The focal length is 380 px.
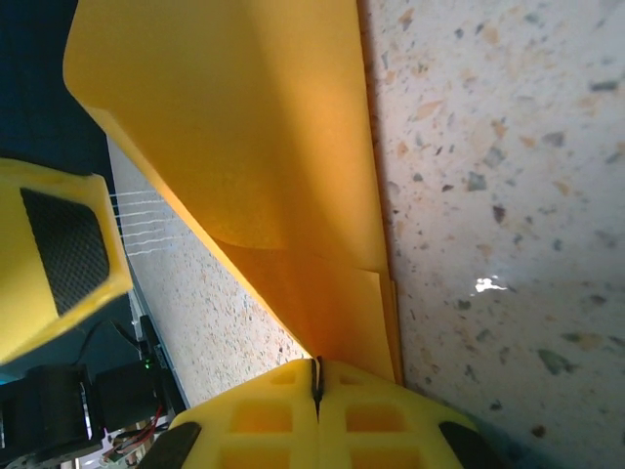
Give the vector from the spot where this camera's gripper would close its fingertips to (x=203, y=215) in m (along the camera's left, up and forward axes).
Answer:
(0.028, 0.040, 0.000)

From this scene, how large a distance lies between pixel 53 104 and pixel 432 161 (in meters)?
0.650

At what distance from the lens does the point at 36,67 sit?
523 mm

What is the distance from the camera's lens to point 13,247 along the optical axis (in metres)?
0.081

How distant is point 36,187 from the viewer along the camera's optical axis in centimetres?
8.0

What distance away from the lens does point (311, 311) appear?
0.091m

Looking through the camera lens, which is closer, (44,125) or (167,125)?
(167,125)

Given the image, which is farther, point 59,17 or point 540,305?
point 59,17

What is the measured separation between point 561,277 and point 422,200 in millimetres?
25

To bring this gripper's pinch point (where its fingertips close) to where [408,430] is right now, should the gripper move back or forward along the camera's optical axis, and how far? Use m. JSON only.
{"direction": "back", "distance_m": 0.030}

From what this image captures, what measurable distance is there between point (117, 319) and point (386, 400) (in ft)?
2.385

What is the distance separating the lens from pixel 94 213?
0.076 m

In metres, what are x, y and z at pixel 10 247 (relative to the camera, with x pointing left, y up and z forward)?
(0.065, -0.002, 0.081)

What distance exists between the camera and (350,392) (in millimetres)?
72

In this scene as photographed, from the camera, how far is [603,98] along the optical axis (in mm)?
41

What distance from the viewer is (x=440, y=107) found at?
59 millimetres

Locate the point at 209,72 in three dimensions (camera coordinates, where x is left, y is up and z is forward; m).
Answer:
(0.024, 0.038, 0.088)

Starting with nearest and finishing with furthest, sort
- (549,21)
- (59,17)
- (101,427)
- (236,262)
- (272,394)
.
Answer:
(549,21) < (272,394) < (236,262) < (101,427) < (59,17)

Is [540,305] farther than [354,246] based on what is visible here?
No

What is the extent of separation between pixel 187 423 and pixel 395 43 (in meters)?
0.072

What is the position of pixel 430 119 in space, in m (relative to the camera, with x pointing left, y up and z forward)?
(-0.019, 0.019, 0.061)

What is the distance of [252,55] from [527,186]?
0.205 ft

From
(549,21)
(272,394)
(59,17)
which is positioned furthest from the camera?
(59,17)

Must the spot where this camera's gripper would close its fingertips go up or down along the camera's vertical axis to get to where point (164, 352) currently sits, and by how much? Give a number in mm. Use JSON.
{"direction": "down", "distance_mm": 90}

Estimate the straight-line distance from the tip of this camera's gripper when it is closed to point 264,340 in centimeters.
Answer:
5.5

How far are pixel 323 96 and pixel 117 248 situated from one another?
52 millimetres

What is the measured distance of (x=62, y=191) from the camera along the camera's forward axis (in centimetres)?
8.1
